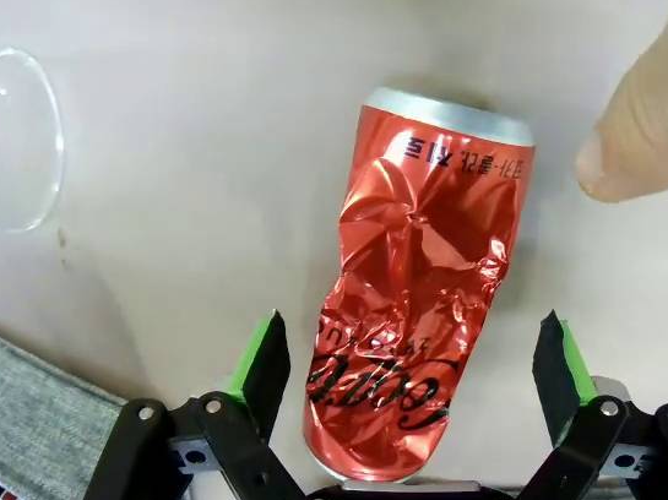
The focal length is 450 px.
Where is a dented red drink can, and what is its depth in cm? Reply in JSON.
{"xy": [434, 204], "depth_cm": 11.6}
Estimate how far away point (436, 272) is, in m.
0.123
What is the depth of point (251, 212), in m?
0.162
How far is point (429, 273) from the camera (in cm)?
12.2
